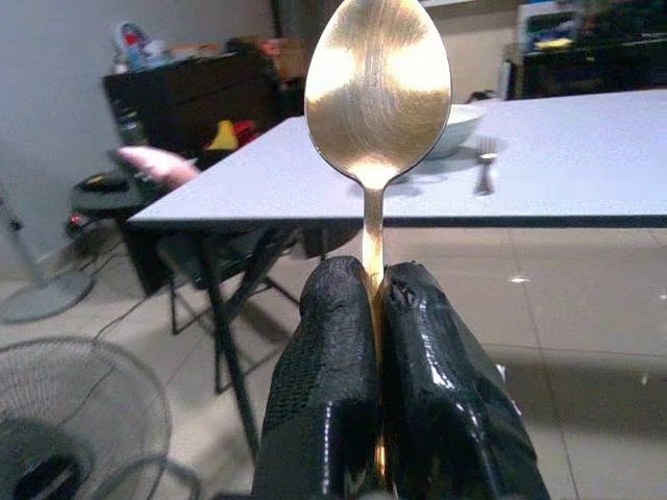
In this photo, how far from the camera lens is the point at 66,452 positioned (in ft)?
2.29

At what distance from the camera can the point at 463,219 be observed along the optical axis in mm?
482

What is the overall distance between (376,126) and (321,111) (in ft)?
0.05

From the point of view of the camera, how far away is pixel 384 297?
0.08 metres

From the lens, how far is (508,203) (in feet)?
1.64

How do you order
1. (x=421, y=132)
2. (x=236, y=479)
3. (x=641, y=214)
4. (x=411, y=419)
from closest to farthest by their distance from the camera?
(x=411, y=419)
(x=421, y=132)
(x=641, y=214)
(x=236, y=479)

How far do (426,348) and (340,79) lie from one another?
0.08 metres

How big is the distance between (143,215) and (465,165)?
1.597ft

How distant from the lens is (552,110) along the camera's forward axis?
0.89 meters

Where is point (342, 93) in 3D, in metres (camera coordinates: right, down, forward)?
(0.001, -0.044, 0.118)

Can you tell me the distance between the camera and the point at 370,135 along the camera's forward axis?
0.382ft

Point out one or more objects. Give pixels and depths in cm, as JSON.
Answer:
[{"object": "spoon", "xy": [377, 89], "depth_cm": 11.6}]

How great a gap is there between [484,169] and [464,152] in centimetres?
9.5

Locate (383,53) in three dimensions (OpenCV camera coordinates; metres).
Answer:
(0.012, -0.053, 0.115)

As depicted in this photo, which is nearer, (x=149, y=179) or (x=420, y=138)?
(x=420, y=138)

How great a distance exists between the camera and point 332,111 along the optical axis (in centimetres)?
11.8

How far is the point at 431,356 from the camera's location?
0.206 feet

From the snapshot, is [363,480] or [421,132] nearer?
[363,480]
